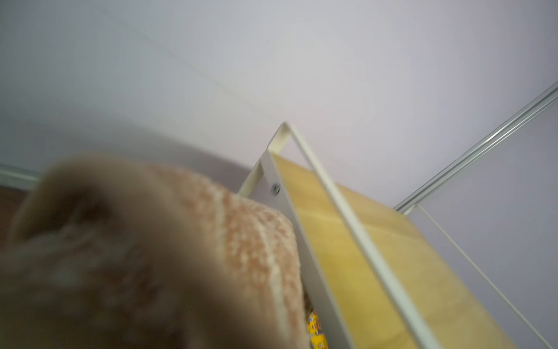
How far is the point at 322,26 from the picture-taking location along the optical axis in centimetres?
33.8

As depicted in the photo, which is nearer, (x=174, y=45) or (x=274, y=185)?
(x=274, y=185)

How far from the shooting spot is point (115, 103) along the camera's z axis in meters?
0.31

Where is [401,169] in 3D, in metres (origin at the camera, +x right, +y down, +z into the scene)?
(0.391, -0.012, 0.654)

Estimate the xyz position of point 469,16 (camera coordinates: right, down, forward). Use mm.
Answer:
(359, -279, 395)

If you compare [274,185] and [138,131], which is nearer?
[274,185]

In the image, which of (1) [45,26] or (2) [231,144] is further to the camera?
(2) [231,144]

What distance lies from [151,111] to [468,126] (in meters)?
0.82

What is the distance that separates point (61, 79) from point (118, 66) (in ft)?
0.24

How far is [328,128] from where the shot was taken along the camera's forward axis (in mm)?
468

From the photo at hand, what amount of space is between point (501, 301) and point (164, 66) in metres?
0.92

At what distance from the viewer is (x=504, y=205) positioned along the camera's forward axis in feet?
1.92

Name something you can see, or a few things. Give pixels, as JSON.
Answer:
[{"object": "top board", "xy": [409, 257]}, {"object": "cloth", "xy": [253, 241]}]

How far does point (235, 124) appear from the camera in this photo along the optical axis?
38.8 centimetres

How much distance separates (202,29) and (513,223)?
2.834 ft

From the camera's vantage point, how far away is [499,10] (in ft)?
1.33

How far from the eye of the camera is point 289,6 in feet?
1.01

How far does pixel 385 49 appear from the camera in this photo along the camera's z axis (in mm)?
394
